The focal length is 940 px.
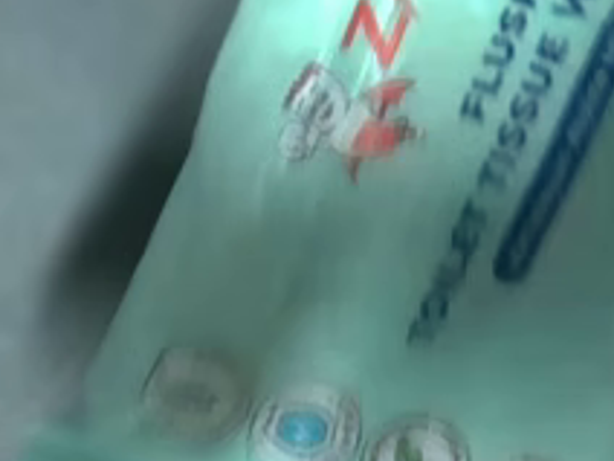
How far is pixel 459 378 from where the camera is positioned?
121 millimetres

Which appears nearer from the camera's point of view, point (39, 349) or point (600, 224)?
point (600, 224)

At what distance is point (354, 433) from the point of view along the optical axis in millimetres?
121

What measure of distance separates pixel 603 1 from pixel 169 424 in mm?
74

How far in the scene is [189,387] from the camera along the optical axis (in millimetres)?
122

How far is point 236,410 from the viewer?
12.1cm

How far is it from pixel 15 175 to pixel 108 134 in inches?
0.60

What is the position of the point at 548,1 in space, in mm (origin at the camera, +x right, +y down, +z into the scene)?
(27, -26, 110)

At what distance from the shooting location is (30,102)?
134mm

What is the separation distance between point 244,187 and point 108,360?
0.031 m

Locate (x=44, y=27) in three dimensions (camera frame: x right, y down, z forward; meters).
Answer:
(-0.038, -0.029, 0.132)

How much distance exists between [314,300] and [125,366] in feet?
0.090

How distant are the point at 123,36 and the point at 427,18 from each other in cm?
4.6

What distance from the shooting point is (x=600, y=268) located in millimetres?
120

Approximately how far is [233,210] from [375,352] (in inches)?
0.98

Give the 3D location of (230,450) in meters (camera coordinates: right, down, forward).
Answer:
(-0.010, 0.029, 0.123)

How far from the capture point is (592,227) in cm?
11.8

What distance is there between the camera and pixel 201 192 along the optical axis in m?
0.120

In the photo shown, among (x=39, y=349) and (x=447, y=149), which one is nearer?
(x=447, y=149)

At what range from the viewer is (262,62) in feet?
0.377
